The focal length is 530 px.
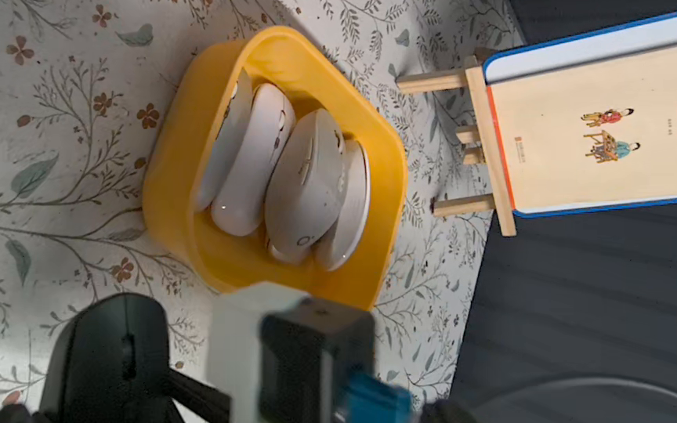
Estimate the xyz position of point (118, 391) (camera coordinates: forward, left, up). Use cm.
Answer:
(22.0, 9.4, -7.1)

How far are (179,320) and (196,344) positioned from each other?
0.027 m

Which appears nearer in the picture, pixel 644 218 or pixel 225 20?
pixel 225 20

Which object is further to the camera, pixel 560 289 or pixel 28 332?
pixel 560 289

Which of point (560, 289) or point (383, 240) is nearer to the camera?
point (383, 240)

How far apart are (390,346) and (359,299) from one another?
21.0 cm

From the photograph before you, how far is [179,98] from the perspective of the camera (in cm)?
32.2

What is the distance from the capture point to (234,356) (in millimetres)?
158

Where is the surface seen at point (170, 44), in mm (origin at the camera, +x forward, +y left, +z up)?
(325, 111, 103)

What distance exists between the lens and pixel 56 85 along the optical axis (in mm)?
265

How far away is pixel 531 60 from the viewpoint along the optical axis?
54.0 centimetres

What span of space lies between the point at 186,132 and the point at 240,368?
18.0 cm

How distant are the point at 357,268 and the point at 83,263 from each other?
9.55 inches

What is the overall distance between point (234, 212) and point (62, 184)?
126mm

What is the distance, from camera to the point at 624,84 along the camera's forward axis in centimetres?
54.2

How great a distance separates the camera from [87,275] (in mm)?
305

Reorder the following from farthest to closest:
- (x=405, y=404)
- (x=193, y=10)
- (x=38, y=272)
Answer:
1. (x=193, y=10)
2. (x=38, y=272)
3. (x=405, y=404)

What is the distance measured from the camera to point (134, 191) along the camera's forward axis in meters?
0.323

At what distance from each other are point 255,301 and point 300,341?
0.017m

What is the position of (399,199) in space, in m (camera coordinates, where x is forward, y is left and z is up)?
(0.487, -0.048, 0.012)

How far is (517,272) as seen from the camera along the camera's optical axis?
90.1 cm

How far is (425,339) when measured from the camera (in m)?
0.741

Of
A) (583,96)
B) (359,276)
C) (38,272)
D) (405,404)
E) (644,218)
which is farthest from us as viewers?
(644,218)
